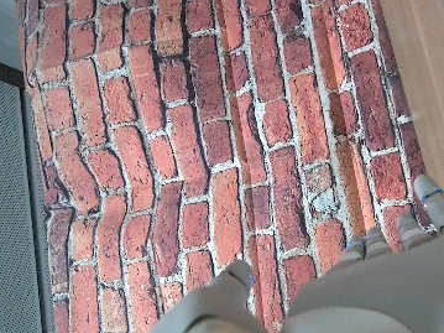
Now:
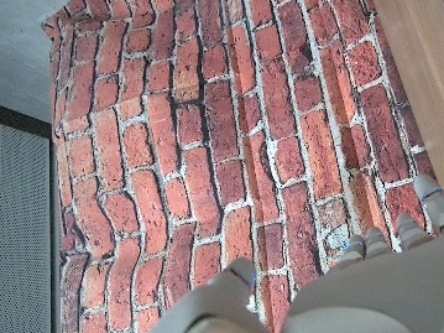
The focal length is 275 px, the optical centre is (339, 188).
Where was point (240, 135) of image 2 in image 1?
[227, 95]
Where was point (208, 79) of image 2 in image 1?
[192, 33]
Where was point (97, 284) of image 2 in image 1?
[84, 238]
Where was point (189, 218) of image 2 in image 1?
[176, 177]
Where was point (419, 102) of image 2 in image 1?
[408, 71]
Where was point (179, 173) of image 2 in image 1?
[165, 132]
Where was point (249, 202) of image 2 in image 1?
[236, 164]
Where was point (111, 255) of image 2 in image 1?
[98, 211]
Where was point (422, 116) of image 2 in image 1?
[410, 86]
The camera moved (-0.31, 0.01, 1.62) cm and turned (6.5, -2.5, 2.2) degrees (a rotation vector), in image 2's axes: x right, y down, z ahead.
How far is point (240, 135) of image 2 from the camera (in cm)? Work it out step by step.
Same point in image 1: (227, 95)
Lens distortion: small, but non-square pixels can throw off triangulation
Depth by eye ≈ 60.4 cm
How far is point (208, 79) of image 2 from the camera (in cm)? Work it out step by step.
Same point in image 1: (192, 33)
Lens distortion: small, but non-square pixels can throw off triangulation
Depth by eye ≈ 64.5 cm
